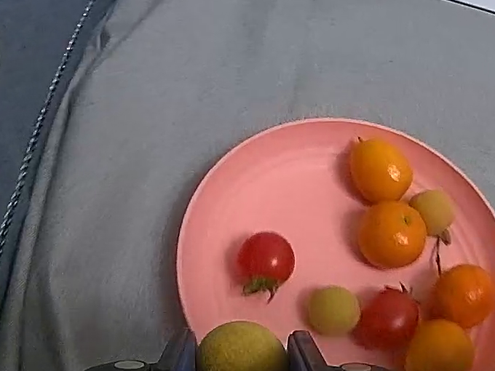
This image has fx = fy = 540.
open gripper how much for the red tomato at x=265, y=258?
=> 30 millimeters
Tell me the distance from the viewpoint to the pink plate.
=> 325 millimeters
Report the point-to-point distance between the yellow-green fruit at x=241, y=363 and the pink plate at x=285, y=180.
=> 207 millimeters
